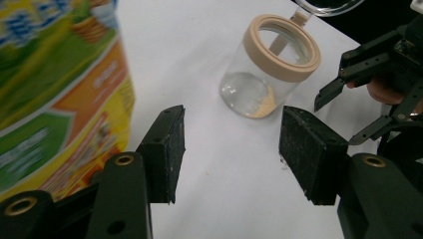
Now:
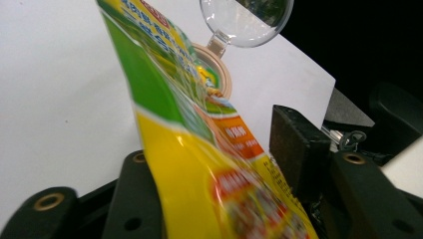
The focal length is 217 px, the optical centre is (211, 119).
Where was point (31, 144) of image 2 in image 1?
[140, 112]
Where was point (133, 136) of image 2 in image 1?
[219, 108]
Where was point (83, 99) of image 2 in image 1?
[173, 76]
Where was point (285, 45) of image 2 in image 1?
[335, 33]
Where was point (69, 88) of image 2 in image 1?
[160, 67]
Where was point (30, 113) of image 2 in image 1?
[134, 87]
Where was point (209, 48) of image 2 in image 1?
[292, 19]
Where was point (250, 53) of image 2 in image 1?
hidden
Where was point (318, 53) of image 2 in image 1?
hidden
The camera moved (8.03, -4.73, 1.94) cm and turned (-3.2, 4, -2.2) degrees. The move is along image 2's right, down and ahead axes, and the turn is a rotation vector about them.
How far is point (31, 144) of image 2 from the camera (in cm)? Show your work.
Match in image 1: (140, 112)
Lens distortion: small
Without the rotation = (140, 112) rotated by (3.2, -4, 2.2) degrees = (123, 96)
Parallax in x = 123 − 31 = 92 px
Pixels from centre = 123 − 211 = -88 px
Depth = (focal length × move right − pixels from centre × move ahead) ÷ parallax = (217 × 8.03 − (-88) × 1.94) ÷ 92 = (1742.51 − (-170.72)) ÷ 92 = 1913.23 ÷ 92 = 20.8 cm
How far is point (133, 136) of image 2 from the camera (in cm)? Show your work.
Match in image 1: (219, 108)
Lens distortion: small
Without the rotation = (219, 108) rotated by (3.2, -4, 2.2) degrees = (204, 96)
Parallax in x = 204 − 133 = 71 px
Pixels from centre = 204 − 211 = -7 px
Depth = (focal length × move right − pixels from centre × move ahead) ÷ parallax = (217 × 8.03 − (-7) × 1.94) ÷ 71 = (1742.51 − (-13.58)) ÷ 71 = 1756.09 ÷ 71 = 24.7 cm
